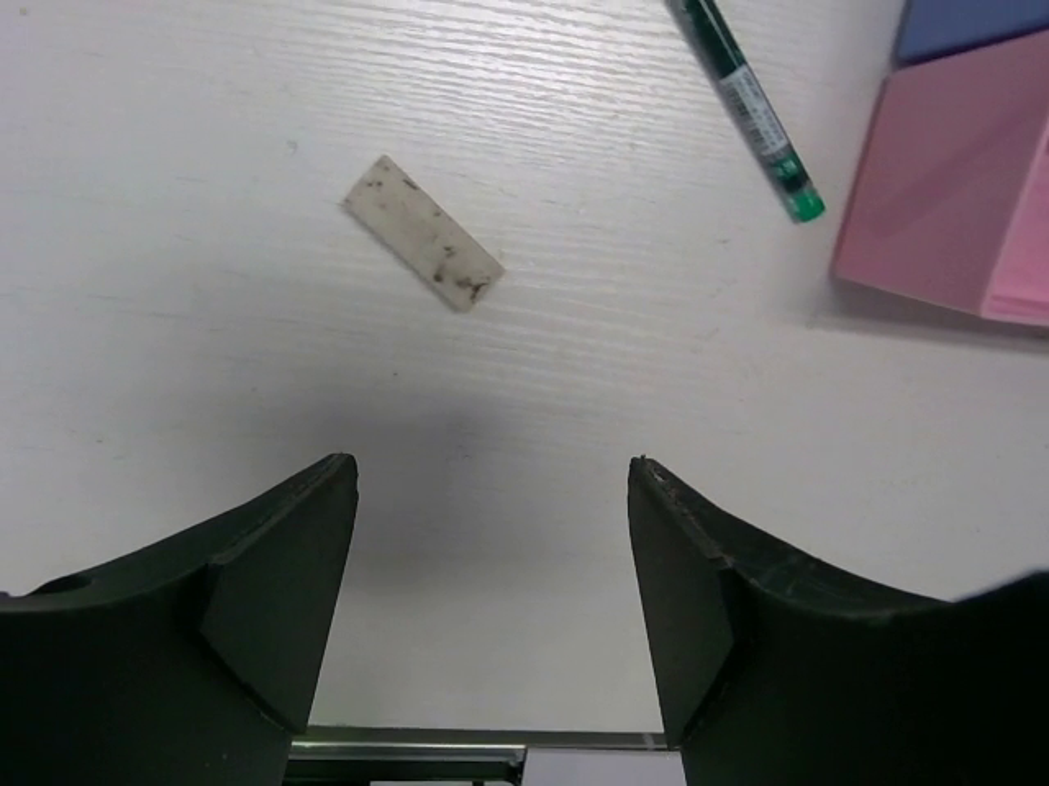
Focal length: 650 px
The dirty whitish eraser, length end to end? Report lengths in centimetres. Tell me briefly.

About 5.2 cm.

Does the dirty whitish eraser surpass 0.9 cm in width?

Yep

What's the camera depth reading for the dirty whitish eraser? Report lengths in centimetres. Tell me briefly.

Estimated at 20.4 cm.

